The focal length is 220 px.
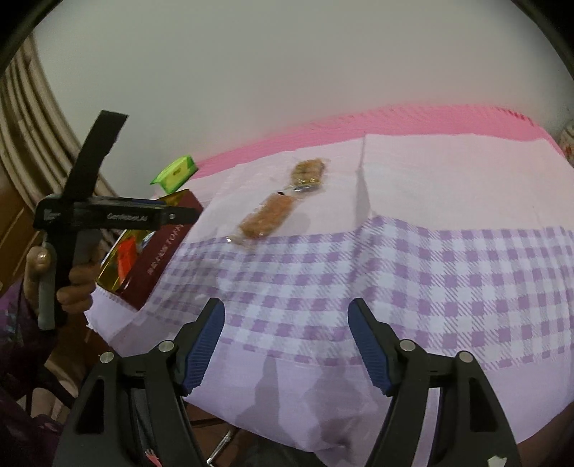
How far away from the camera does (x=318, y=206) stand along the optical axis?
27.4 centimetres

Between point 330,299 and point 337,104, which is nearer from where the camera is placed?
point 330,299

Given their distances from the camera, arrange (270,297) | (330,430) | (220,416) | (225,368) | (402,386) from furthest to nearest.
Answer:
(270,297), (225,368), (220,416), (330,430), (402,386)

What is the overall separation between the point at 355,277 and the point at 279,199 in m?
0.155

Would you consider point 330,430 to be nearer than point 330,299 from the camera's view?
Yes

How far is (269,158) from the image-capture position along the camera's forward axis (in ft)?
1.462

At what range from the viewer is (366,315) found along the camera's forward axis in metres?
0.093

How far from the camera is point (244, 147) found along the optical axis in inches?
22.89

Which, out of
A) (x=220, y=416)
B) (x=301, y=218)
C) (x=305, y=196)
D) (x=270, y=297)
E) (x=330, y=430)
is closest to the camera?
(x=330, y=430)

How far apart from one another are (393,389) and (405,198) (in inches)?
8.74

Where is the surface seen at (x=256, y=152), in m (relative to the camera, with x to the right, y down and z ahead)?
(-0.073, -0.225, 0.507)

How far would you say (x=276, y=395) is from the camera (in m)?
0.140

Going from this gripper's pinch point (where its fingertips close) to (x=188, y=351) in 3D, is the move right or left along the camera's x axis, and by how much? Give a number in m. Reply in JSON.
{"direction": "left", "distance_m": 0.037}

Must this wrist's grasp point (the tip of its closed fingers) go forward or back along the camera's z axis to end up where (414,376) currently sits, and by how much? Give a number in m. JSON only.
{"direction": "back", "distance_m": 0.074}

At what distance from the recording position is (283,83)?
1.451ft

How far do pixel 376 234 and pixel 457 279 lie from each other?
9.1cm

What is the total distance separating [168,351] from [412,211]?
242 mm

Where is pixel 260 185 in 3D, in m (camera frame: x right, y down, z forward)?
(-0.045, -0.101, 0.371)

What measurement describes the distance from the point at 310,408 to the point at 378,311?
0.292 feet

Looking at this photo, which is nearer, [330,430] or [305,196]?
[330,430]

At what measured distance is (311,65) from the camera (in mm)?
392

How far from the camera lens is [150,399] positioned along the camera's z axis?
1.77 inches

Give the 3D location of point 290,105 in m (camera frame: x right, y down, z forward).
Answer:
(0.010, -0.355, 0.489)

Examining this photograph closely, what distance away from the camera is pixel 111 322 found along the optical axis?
28.1cm

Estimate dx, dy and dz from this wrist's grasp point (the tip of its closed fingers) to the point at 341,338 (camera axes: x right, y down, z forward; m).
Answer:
(0.041, 0.036, 0.026)

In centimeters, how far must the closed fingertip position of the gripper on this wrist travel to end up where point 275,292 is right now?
8.2

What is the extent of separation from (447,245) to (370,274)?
3.24 inches
